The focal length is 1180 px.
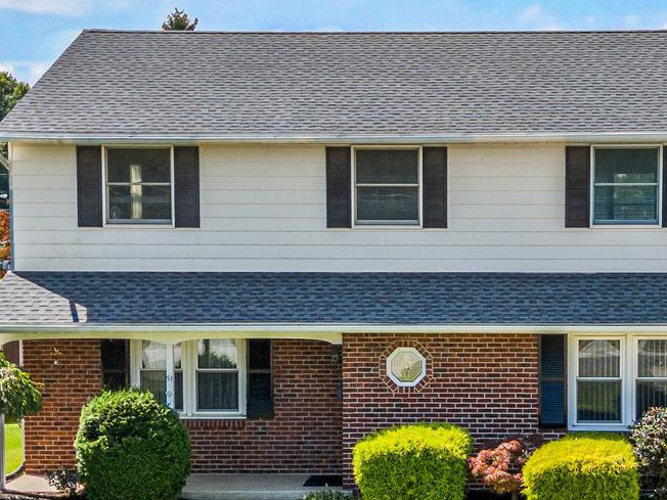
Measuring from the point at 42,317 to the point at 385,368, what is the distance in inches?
186

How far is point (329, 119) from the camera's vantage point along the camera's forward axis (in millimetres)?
17953

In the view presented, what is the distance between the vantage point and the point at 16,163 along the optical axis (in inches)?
714

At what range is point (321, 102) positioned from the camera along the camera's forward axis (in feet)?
60.9

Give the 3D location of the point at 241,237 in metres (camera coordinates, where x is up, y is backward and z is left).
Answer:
(0.16, -17.74, 1.30)

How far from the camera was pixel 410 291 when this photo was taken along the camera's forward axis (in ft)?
54.7

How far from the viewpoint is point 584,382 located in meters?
15.9

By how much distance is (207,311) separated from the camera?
16.5 meters

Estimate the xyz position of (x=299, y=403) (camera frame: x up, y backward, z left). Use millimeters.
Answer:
(-2253, -17327, 472)

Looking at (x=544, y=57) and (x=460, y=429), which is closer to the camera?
(x=460, y=429)

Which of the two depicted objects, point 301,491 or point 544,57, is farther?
point 544,57

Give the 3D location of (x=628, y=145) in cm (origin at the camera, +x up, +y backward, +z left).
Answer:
(152, -1684, -429)

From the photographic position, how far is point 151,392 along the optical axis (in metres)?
17.2

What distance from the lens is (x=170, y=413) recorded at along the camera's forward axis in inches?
621

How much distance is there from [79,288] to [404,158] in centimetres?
508

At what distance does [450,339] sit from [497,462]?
1968 millimetres

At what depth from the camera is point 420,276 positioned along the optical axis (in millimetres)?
17203

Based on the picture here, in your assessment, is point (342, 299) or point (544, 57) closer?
point (342, 299)

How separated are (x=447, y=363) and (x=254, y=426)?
127 inches

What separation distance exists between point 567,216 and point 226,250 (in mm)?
5038

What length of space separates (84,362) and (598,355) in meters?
7.33
